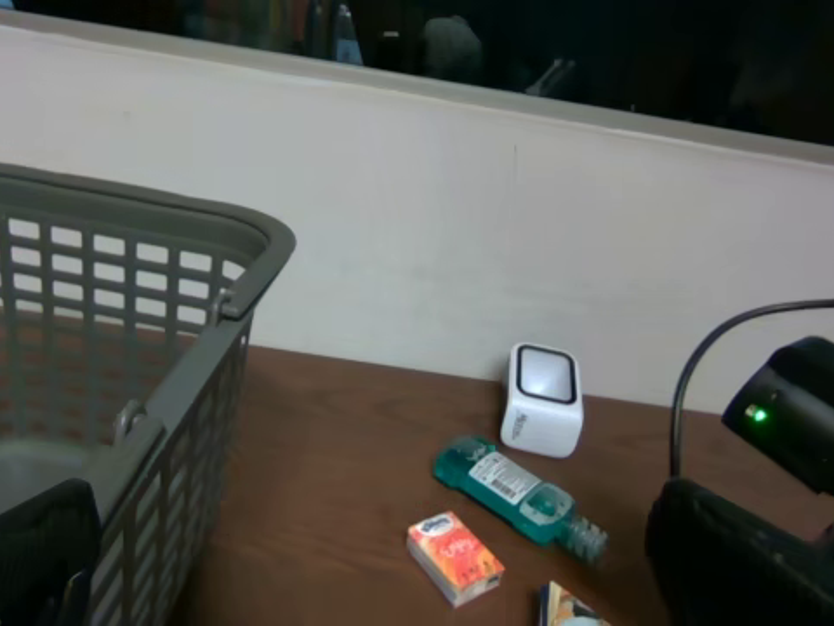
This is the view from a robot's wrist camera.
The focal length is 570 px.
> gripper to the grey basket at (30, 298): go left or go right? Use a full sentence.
With the gripper as reference, the grey basket sits to the left.
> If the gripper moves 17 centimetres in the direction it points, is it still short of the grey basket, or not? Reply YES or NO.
YES
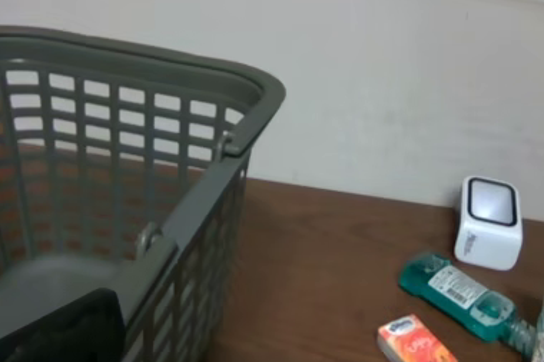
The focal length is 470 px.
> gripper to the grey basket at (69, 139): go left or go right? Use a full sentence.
With the gripper as reference, the grey basket sits to the left.
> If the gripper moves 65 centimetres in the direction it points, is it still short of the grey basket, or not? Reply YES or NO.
NO
